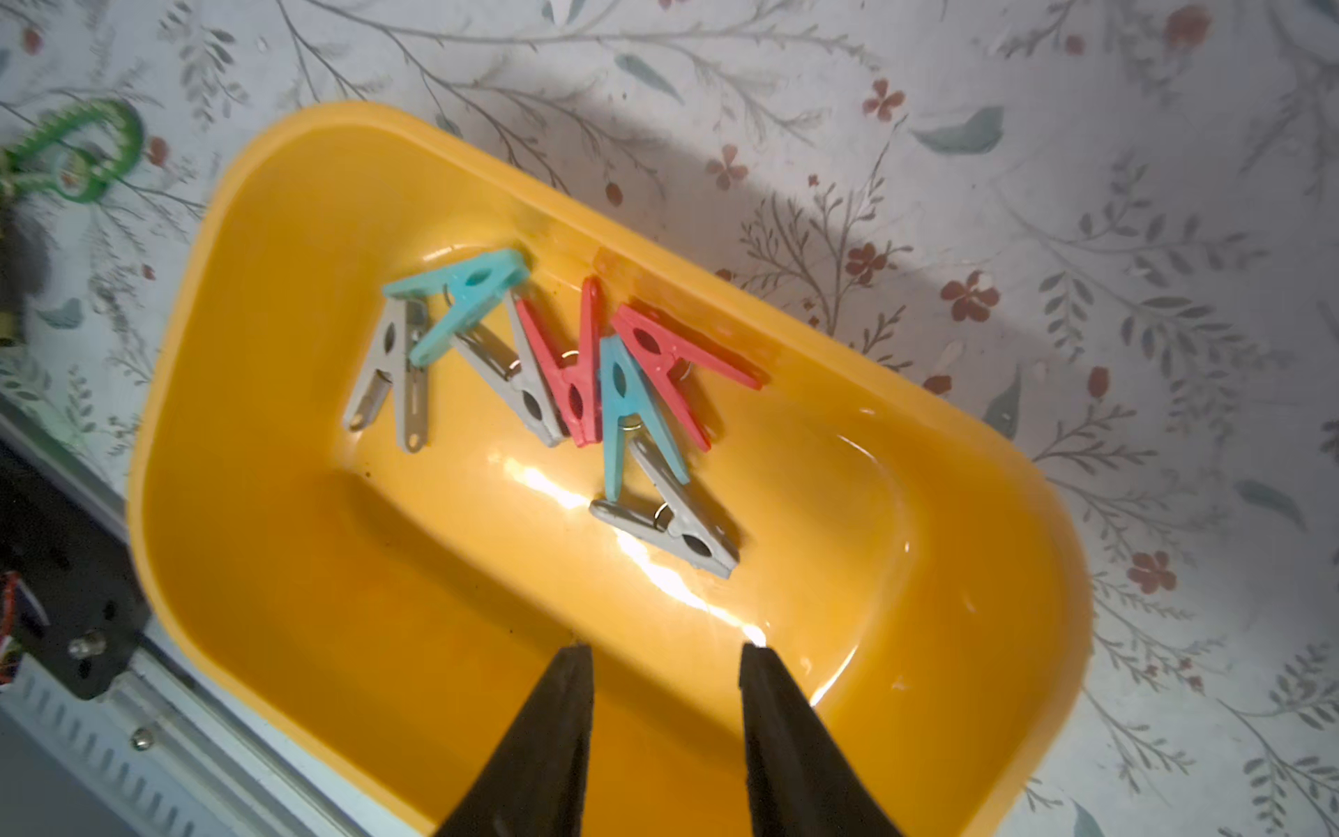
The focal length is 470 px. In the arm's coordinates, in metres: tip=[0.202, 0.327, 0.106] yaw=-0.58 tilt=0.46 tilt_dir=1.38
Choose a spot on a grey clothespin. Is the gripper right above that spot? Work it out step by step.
Grey clothespin: at (690, 538)
Spot straight below the gripper: (704, 554)
Offset right in the image ≈ -0.005 m
Offset up in the image ≈ 0.004 m
Image right, in the arm's axes = (cos(yaw), sin(yaw)) = (cos(-0.58), sin(-0.58)) = (0.836, -0.548)
Image up, in the arm's axes = (-sin(yaw), cos(yaw)) = (0.548, 0.836)
Move = offset right * image right + offset up * image up = -0.005 * (0.836, -0.548) + 0.004 * (0.548, 0.836) = (-0.002, 0.006) m
New position = tip + move = (0.202, 0.327) + (-0.002, 0.006) = (0.200, 0.333) m
Distance to move = sqrt((-0.002)^2 + 0.006^2) = 0.006 m
Lined up (within 0.02 m)? 0.006 < 0.02, so yes
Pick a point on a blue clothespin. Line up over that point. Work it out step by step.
Blue clothespin: at (476, 280)
Spot straight below the gripper: (704, 554)
Offset right in the image ≈ -0.086 m
Offset up in the image ≈ 0.092 m
Image right, in the arm's axes = (cos(yaw), sin(yaw)) = (cos(-0.58), sin(-0.58)) = (0.836, -0.548)
Image up, in the arm's axes = (-sin(yaw), cos(yaw)) = (0.548, 0.836)
Move = offset right * image right + offset up * image up = -0.086 * (0.836, -0.548) + 0.092 * (0.548, 0.836) = (-0.021, 0.124) m
New position = tip + move = (0.202, 0.327) + (-0.021, 0.124) = (0.181, 0.451) m
Distance to move = sqrt((-0.021)^2 + 0.124^2) = 0.126 m
Lined up before the move (within 0.02 m)? 0.126 >= 0.02, so no
